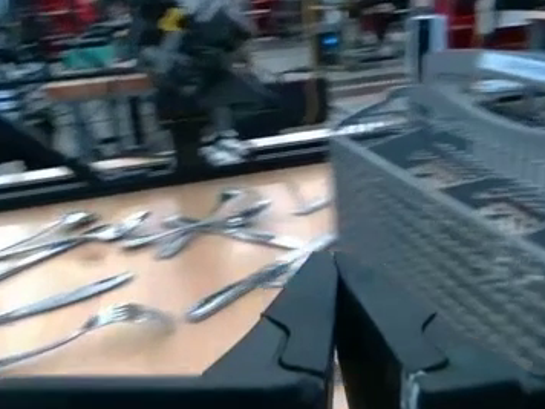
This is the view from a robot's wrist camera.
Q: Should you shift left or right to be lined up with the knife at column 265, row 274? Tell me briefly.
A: Left!
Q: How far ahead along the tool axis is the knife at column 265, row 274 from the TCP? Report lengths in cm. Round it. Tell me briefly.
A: It's 33cm.
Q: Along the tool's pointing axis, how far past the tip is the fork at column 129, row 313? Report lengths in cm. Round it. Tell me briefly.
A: 25cm ahead.
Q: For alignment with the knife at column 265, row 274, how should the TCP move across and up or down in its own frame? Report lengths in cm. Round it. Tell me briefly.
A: You'd move 3cm to the left and 19cm down.
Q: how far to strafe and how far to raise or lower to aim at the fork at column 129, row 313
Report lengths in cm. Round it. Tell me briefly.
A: Move the gripper 14cm to the left and 18cm down.
